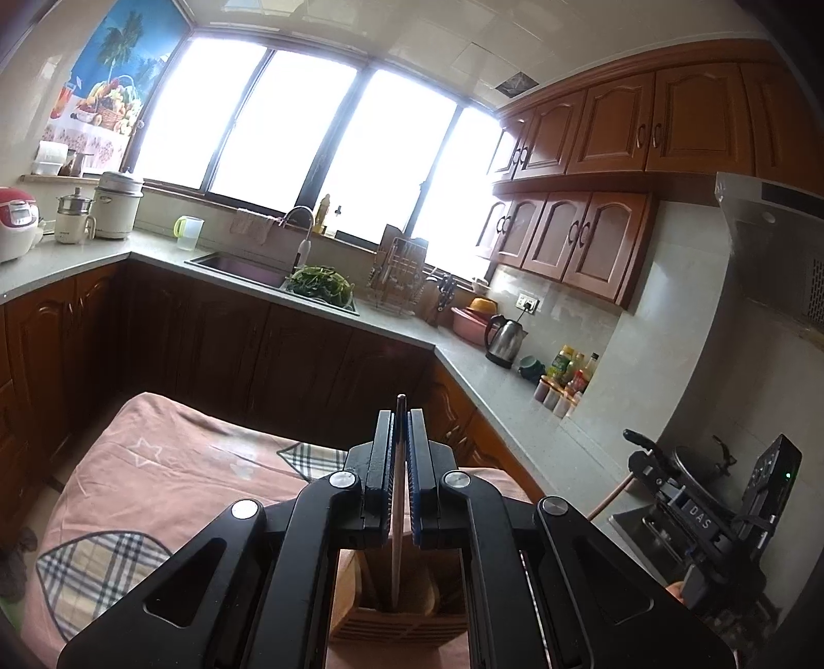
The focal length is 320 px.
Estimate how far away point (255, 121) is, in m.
1.485
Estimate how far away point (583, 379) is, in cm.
110.3
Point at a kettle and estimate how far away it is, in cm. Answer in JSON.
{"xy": [504, 345], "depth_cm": 147.5}
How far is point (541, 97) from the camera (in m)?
1.186
